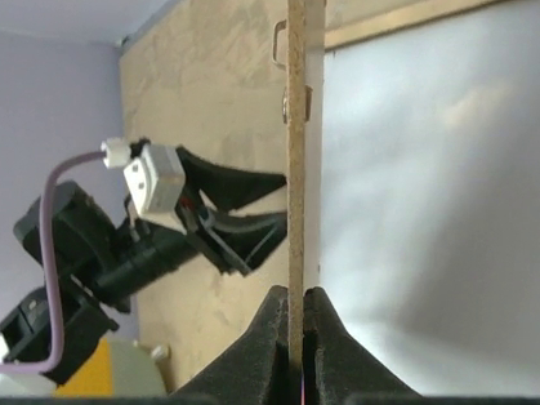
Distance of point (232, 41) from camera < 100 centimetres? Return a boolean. True
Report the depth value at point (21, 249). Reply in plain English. Relative to the camera, point (21, 249) sits at a depth of 90.7 centimetres.
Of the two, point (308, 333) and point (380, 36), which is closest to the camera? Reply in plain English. Of point (308, 333) and point (380, 36), the lower depth value goes to point (308, 333).
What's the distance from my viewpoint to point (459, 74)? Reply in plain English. The camera is separated from point (459, 74) by 42.8 centimetres.
